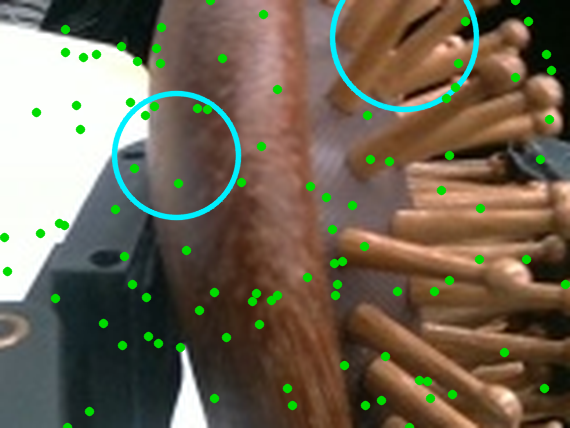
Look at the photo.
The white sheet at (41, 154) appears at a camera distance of 42.5 cm.
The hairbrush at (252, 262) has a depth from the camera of 6.8 cm.
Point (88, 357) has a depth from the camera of 8.0 cm.
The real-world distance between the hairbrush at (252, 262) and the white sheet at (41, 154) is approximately 38.2 cm.
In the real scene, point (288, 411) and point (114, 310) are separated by 2.1 cm, point to point.
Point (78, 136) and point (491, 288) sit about 40.8 cm from each other.
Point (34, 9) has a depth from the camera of 195.9 cm.
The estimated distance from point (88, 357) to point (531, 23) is 119.8 cm.
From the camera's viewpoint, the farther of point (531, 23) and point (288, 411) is point (531, 23).
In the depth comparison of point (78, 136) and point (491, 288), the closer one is point (491, 288).
